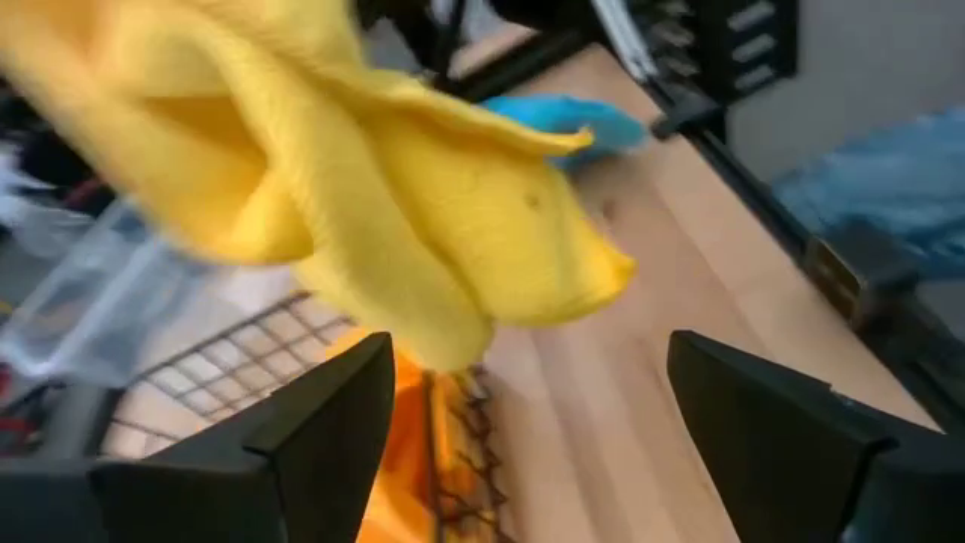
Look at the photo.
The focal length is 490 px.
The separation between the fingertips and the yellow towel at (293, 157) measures 6.9 centimeters.
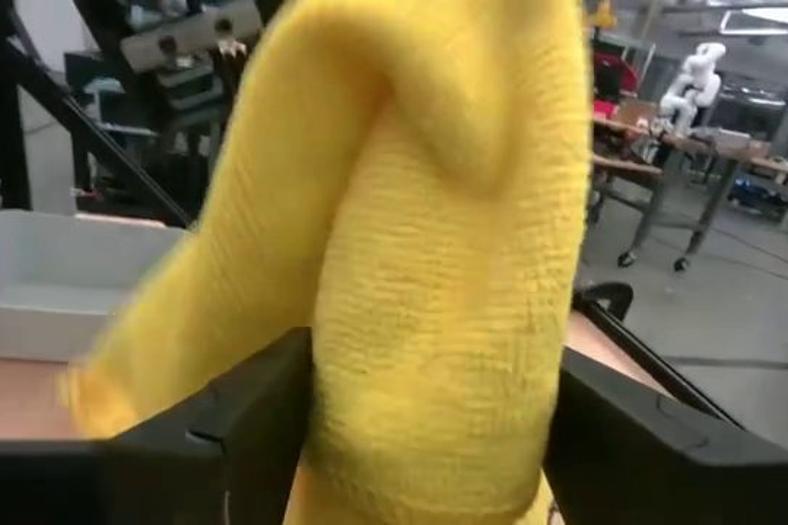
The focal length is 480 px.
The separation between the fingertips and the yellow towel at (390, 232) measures 3.6 centimeters.
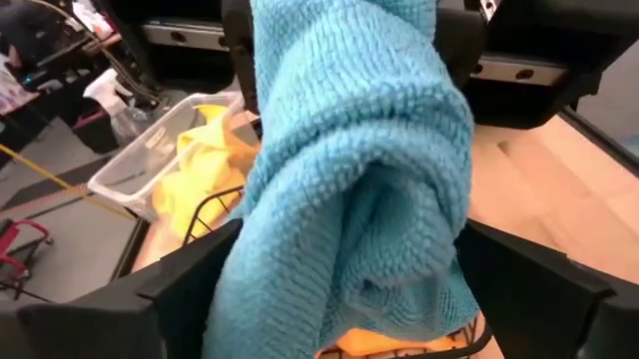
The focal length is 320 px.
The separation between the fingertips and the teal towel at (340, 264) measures 2.7 centimeters.
